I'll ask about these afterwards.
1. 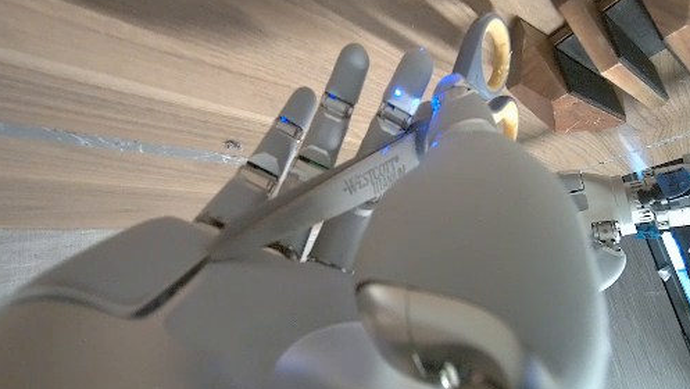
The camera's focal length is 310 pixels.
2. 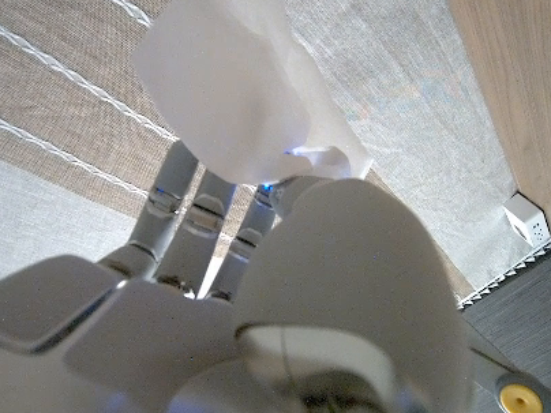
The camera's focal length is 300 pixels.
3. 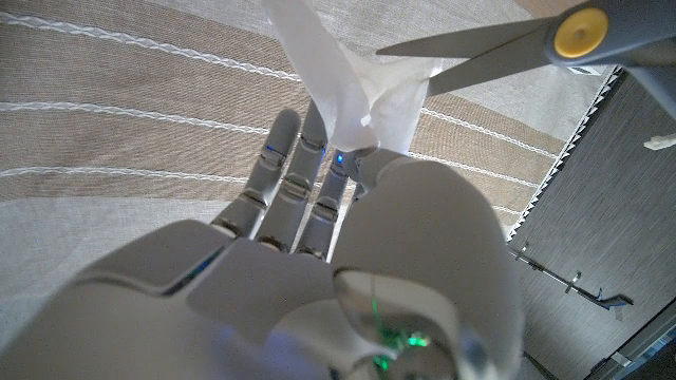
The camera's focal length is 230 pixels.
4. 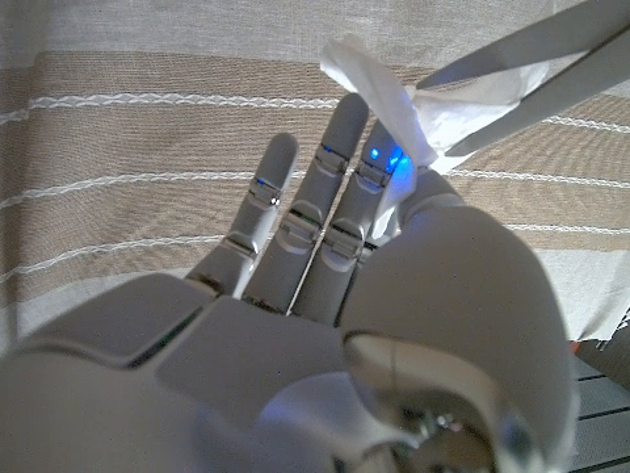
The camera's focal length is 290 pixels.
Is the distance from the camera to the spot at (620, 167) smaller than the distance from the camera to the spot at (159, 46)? no
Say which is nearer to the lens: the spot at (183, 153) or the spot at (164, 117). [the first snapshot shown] the spot at (164, 117)
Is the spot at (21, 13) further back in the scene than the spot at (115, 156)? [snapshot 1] no
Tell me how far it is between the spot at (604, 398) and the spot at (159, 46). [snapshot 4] 223.3cm
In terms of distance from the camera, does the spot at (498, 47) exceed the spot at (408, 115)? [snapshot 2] no
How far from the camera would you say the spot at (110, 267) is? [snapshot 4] 54.7cm
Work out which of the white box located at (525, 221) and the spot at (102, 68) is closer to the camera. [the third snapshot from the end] the spot at (102, 68)
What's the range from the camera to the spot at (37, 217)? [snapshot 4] 49.1cm
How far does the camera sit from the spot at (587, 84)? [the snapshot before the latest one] 70.4cm
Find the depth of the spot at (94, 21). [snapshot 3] 30.4cm
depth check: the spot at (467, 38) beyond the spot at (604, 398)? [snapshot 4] no
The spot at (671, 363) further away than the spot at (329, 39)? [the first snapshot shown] yes
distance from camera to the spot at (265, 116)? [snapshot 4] 48.0cm
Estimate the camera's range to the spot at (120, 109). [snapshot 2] 36.7cm
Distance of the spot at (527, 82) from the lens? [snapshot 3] 63.3cm
